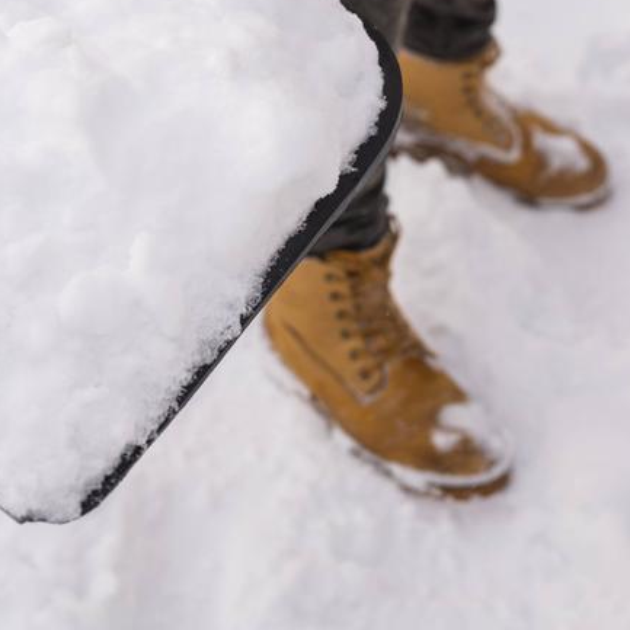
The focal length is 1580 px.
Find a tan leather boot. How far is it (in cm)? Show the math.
Position in the image: (381, 376)
Edges: (294, 271), (477, 492)
Size in pixels = √((477 - 294)² + (492 - 271)²) = 287 px
Real size ≈ 26.0 cm
Distance = focal length × real size / size in pixels = 1580 × 26.0 / 287 = 143.1 cm
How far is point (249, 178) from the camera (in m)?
1.036
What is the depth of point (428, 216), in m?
1.631
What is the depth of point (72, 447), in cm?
98.2
